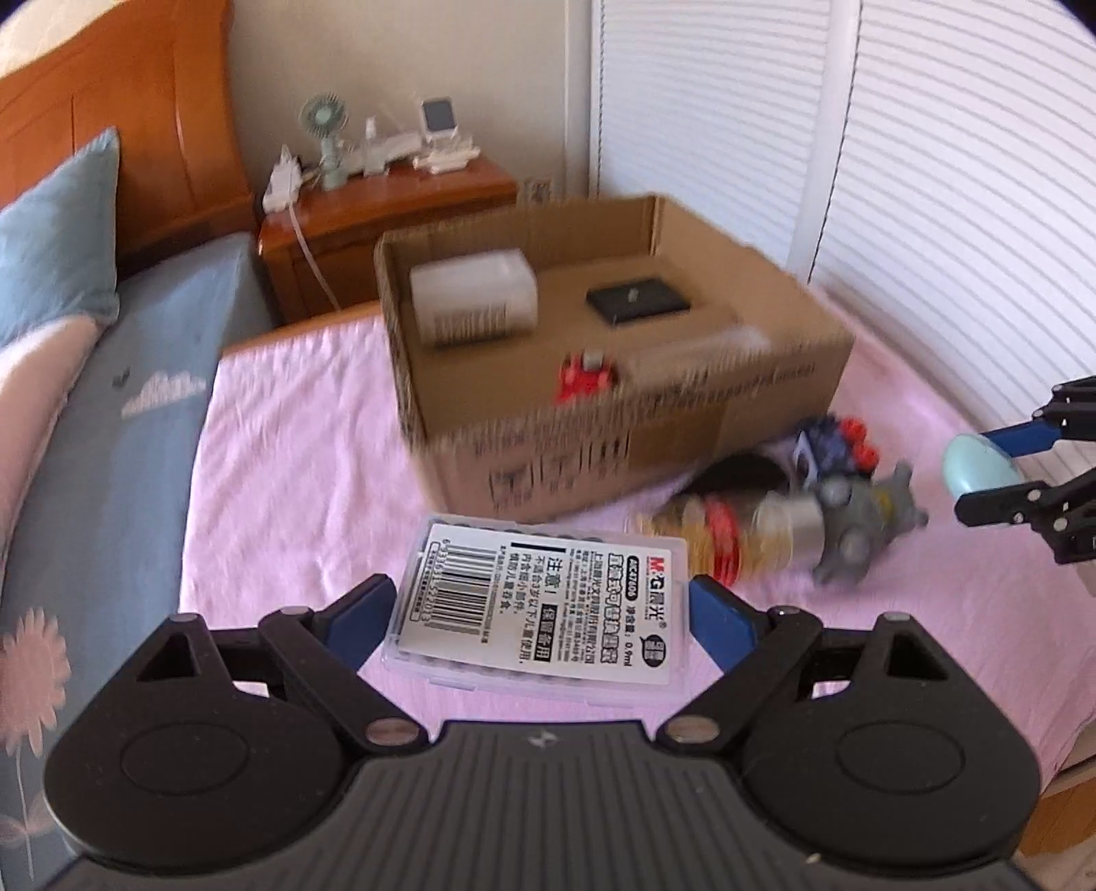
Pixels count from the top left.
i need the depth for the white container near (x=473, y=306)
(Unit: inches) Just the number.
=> 12.7
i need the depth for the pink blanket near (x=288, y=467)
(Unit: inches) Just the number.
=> 11.6
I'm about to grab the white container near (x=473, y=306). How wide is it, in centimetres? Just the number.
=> 8.3
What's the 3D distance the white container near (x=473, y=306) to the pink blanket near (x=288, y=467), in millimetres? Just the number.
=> 159
